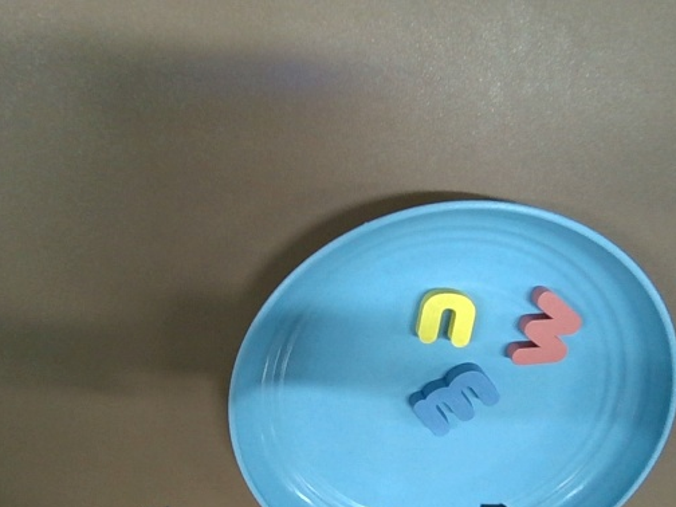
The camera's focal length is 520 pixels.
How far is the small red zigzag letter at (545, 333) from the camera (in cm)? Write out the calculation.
Physical size ≈ 3.2 cm
Edges: (531, 364), (561, 300)
Apparent size = √((561 − 531)² + (364 − 300)²) = 71 px
Depth = focal length × physical size ÷ apparent size = 520 × 3.2 ÷ 71 = 23.4 cm
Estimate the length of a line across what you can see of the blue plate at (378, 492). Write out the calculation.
Physical size ≈ 19.2 cm
Edges: (236, 456), (671, 324)
Apparent size = √((671 − 236)² + (456 − 324)²) = 455 px
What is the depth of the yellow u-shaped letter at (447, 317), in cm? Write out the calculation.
Physical size ≈ 2.4 cm
Edges: (419, 314), (473, 320)
Apparent size = √((473 − 419)² + (320 − 314)²) = 54 px
Depth = focal length × physical size ÷ apparent size = 520 × 2.4 ÷ 54 = 23.1 cm
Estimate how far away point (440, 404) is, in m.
0.25
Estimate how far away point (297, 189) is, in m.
0.21
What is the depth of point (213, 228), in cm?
21.4
